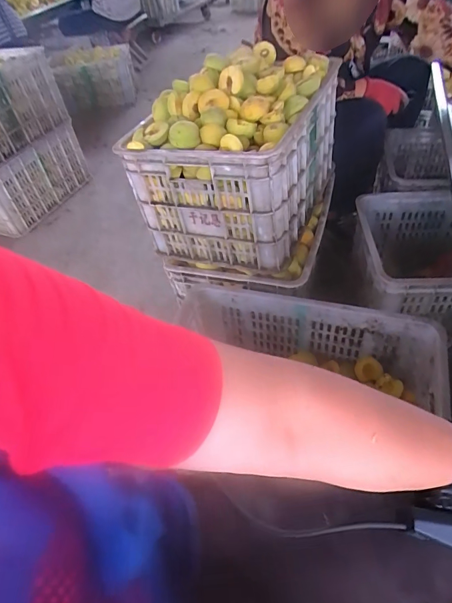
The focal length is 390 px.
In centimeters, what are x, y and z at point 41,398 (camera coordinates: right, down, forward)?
(-8.0, 4.2, 16.6)

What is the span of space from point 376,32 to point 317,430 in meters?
1.163

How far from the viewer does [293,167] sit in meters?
0.744

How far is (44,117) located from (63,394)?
210.0 cm

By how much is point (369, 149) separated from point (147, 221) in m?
0.798

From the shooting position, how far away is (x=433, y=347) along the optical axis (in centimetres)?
74.3

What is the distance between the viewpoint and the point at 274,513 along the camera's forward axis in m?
0.375

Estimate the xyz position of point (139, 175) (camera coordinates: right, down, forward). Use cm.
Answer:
(-18.0, -26.2, 79.8)

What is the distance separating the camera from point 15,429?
0.157 metres

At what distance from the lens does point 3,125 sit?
160.9cm

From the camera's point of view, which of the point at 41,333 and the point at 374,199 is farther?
the point at 374,199

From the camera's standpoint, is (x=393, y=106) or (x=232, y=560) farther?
(x=393, y=106)

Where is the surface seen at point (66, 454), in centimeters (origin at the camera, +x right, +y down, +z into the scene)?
(-7.4, 7.1, 17.8)

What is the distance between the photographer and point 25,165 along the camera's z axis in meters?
1.715

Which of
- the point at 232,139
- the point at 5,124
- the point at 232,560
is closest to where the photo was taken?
the point at 232,560

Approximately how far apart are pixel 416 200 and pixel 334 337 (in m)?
0.516

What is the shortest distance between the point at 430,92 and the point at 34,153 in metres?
1.652

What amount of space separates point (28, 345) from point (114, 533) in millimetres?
197

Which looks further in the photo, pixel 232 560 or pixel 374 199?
pixel 374 199

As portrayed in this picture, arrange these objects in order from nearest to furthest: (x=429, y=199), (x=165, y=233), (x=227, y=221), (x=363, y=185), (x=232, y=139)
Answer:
(x=232, y=139) < (x=227, y=221) < (x=165, y=233) < (x=429, y=199) < (x=363, y=185)

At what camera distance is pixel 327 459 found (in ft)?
0.918

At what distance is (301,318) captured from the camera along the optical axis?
83.7cm

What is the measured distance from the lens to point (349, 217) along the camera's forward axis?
4.293 ft
